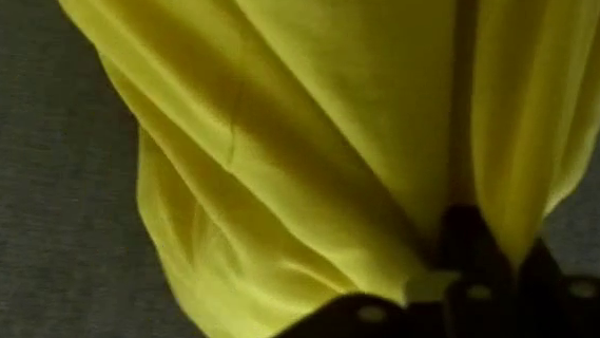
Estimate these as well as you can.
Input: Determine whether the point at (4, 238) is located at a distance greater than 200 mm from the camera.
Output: yes
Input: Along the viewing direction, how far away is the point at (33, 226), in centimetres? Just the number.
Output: 31.5
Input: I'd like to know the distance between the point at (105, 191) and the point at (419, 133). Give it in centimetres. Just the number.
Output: 19.5
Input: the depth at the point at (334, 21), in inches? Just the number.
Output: 6.0
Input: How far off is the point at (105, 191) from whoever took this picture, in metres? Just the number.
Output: 0.321
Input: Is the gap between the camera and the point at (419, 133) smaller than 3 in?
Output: no
